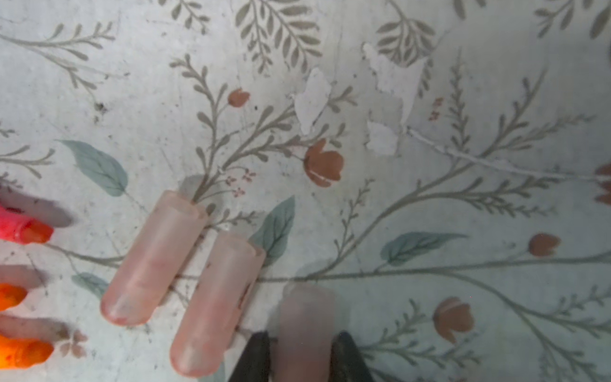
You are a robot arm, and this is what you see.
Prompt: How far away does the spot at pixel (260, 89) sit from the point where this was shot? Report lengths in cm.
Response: 9.6

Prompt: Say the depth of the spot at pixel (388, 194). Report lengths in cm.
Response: 9.5

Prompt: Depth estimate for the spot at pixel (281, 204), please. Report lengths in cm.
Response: 9.8

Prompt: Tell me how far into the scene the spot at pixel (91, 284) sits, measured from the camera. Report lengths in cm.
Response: 10.5

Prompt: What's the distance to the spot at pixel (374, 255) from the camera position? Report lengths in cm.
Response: 9.6

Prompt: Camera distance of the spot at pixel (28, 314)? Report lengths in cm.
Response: 10.8

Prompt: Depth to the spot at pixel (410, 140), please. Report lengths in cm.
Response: 9.3

